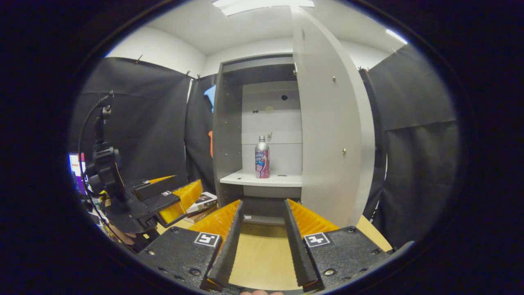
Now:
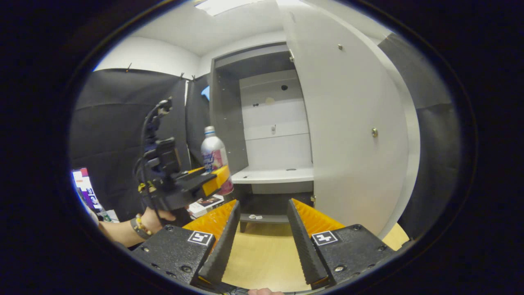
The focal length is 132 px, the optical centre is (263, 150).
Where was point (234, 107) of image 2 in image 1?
[235, 112]
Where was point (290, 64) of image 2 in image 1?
[293, 76]
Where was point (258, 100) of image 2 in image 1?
[258, 107]
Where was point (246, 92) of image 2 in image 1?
[248, 98]
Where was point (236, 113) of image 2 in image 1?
[236, 118]
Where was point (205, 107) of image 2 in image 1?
[206, 107]
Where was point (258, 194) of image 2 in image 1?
[248, 196]
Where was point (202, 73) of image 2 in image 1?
[207, 73]
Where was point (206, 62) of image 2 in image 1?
[213, 63]
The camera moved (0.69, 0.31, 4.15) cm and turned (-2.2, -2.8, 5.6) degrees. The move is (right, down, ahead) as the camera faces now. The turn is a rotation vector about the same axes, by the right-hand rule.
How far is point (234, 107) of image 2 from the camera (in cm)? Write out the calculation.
In image 1: (235, 112)
Lens distortion: too large to triangulate
Estimated depth ≈ 63.9 cm
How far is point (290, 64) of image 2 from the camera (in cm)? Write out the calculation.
In image 1: (293, 76)
Lens distortion: too large to triangulate
Estimated depth ≈ 53.9 cm
